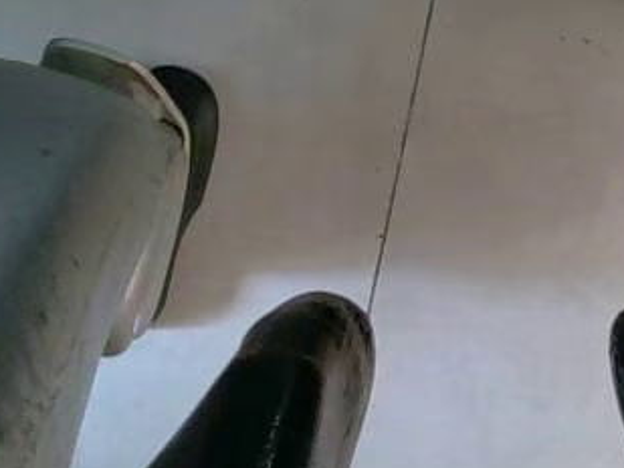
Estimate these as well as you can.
**Question:** How far away from the viewer does the spot at column 542, row 347 sit, in centimeters? A rough figure will do. Don't use digits.
**Answer:** Sixty-four centimetres

**Question:** How far is the spot at column 582, row 39 from me, looking through this camera, in centimeters? A rough figure will do. Don't use digits.
**Answer:** Sixty-one centimetres

**Question:** Compute the norm of the vector from the spot at column 542, row 347 to the spot at column 206, row 235. [centimeters] A rough figure will do. Don't use digits.
**Answer:** Twenty-eight centimetres

**Question:** distance from the spot at column 362, row 154 to the spot at column 528, row 178, in centimeters? A rough figure will do. Don't use digits.
**Answer:** Thirteen centimetres

**Question:** If I'm looking through this camera, how far away is the spot at column 342, row 132, in centimeters? A rough figure will do. Don't use digits.
**Answer:** Sixty-two centimetres

**Question:** How far from the camera would you say the spot at column 362, row 154 is, in centimeters? A rough figure will do. Don't use digits.
**Answer:** Sixty-two centimetres

**Question:** Find the distance between the spot at column 528, row 178 and the camera. [centimeters] A rough figure will do. Don't use digits.
**Answer:** Sixty-two centimetres

**Question:** Between the spot at column 376, row 275 and the spot at column 582, row 39, how far is it, in centimeters? A rough figure will do. Don't use digits.
**Answer:** Twenty-four centimetres

